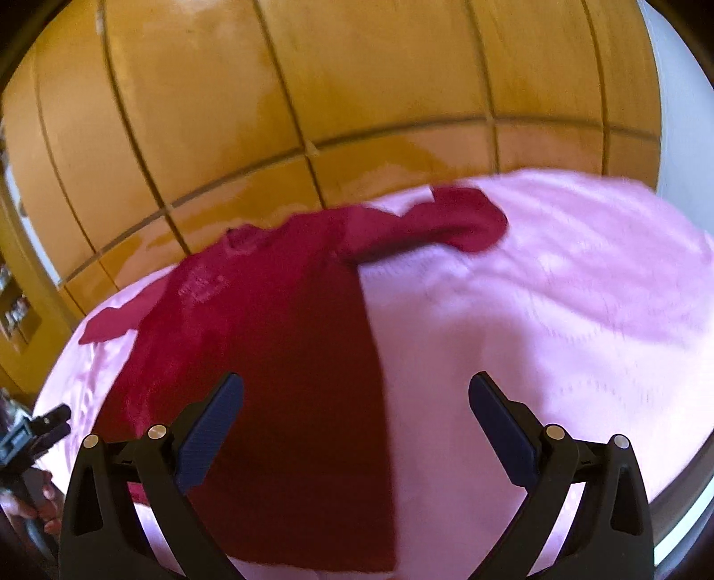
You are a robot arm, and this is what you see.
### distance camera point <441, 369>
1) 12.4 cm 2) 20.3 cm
2

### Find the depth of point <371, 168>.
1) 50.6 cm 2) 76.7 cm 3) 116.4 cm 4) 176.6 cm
1

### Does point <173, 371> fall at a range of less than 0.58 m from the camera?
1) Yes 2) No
1

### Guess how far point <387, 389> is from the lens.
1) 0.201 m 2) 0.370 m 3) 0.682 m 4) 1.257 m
1

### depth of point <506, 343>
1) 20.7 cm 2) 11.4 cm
1

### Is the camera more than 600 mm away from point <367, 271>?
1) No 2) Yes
1

